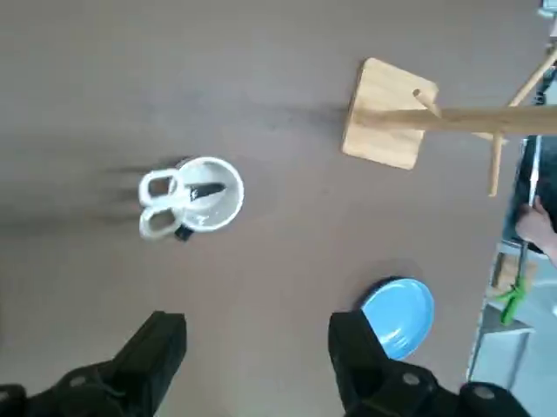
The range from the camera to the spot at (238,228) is 21.7 inches.
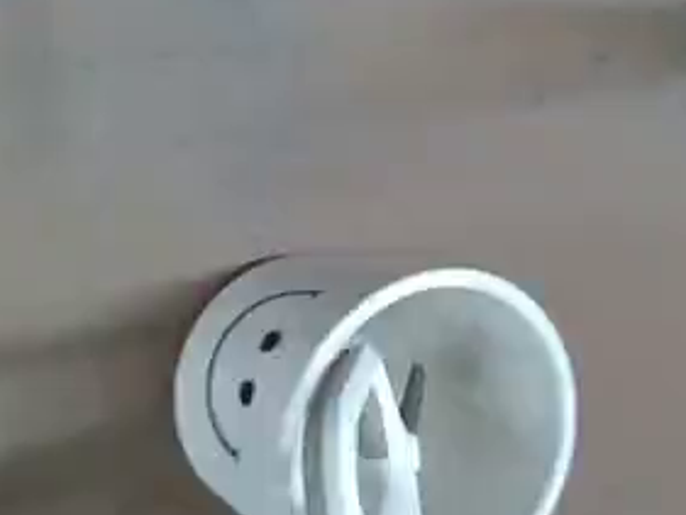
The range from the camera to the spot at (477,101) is 13.6 inches.
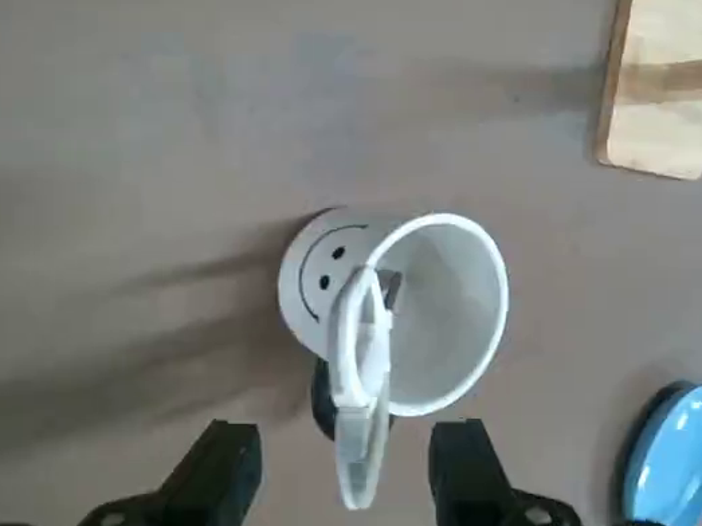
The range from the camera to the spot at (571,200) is 15.9 inches.
